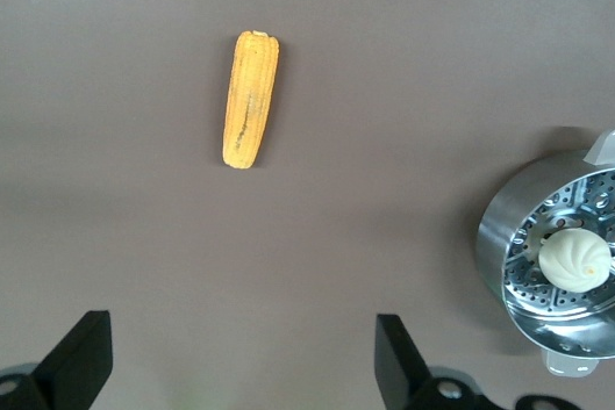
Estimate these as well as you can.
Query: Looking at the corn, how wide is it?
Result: 49 mm
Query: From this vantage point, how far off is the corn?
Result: 492 mm
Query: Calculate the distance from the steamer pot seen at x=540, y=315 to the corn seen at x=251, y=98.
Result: 479 mm
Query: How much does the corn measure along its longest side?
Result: 155 mm
